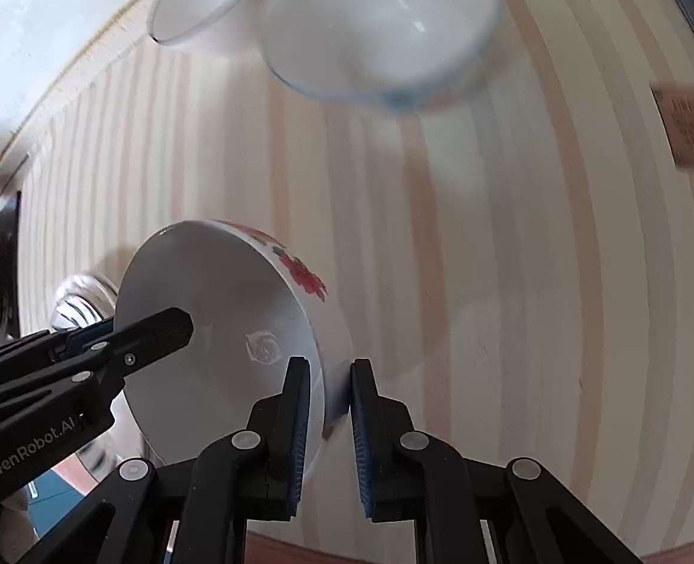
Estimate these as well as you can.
### Point <469, 22> further away than point <172, 98>? Answer yes or no.
No

### How much distance separates the camera from point <631, 340>? I need it in centimetres. Round it. Write numbers in words.
Fourteen centimetres

### How far into the scene is point <442, 212>, counting from the camera? I need it in centimetres. Round it. Write numbers in words.
Eighteen centimetres

